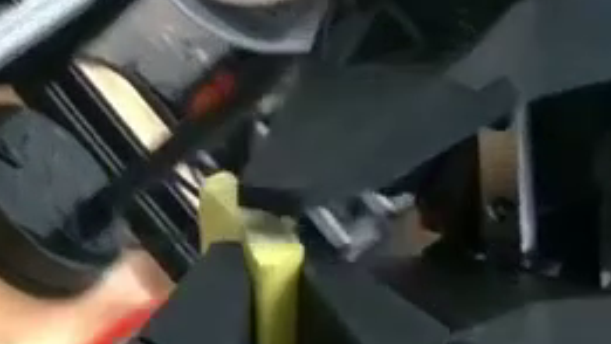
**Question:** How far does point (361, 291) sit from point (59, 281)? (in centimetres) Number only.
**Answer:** 35.1

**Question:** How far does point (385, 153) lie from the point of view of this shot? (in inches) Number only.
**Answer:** 4.3

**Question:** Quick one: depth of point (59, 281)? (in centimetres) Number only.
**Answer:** 40.5

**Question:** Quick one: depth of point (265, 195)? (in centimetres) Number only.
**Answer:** 10.1

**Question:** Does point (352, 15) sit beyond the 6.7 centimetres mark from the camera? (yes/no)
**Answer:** Yes.

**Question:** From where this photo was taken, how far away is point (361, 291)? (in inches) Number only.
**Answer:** 3.5

